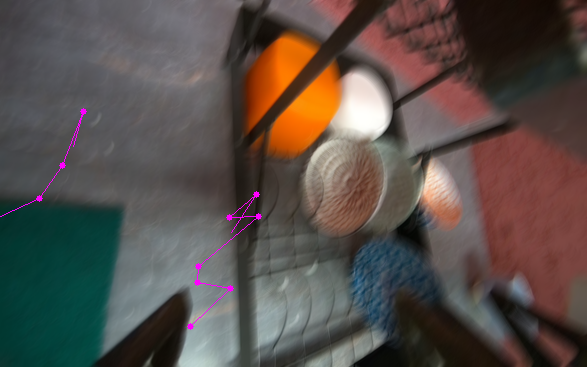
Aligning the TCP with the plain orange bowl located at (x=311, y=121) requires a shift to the right.
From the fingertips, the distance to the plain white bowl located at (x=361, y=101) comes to 28 cm.
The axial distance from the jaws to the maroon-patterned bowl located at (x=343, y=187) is 20 cm.
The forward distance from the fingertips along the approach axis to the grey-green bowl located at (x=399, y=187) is 20 cm.
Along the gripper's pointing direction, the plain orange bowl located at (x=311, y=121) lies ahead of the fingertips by 16 cm.
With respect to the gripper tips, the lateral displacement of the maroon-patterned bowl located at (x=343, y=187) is 8 cm right.
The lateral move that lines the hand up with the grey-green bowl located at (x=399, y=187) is 16 cm right.
